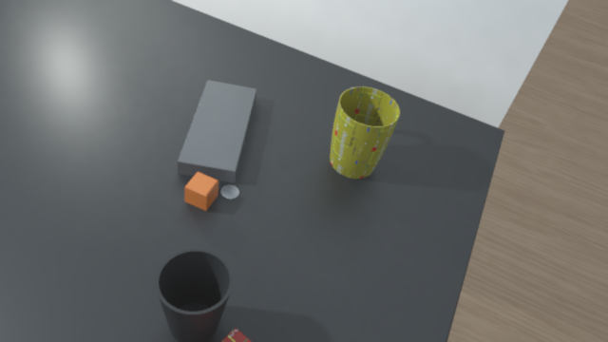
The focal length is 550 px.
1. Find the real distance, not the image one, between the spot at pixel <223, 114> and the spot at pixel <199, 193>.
approximately 5.9 in
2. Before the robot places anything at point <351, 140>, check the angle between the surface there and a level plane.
approximately 87 degrees
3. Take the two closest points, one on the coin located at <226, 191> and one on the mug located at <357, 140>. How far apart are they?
approximately 5.3 in
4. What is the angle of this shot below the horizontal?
approximately 46 degrees
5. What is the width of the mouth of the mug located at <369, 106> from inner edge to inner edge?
approximately 2.9 in
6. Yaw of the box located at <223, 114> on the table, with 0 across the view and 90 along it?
approximately 84 degrees
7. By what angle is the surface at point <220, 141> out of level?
approximately 0 degrees
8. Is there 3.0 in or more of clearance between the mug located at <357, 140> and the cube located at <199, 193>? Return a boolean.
true
